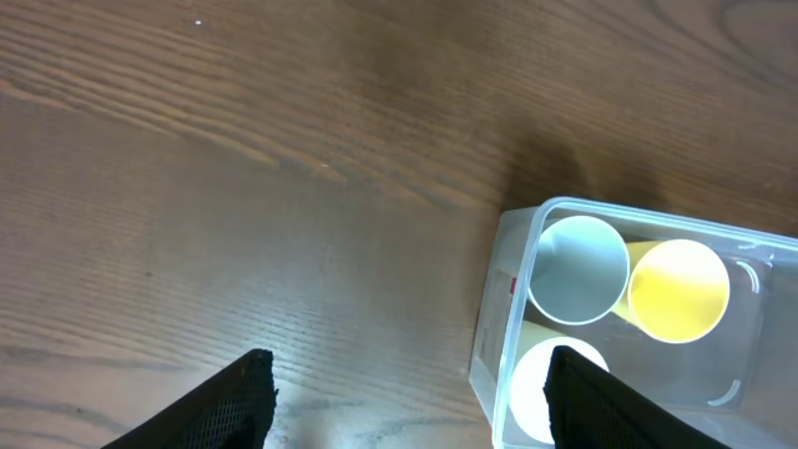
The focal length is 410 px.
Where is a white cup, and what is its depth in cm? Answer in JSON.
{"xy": [580, 272], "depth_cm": 32.6}
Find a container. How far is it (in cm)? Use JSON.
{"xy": [718, 379], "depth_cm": 40.6}
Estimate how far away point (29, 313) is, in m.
0.315
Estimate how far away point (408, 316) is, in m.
0.358
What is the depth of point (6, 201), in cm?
30.9
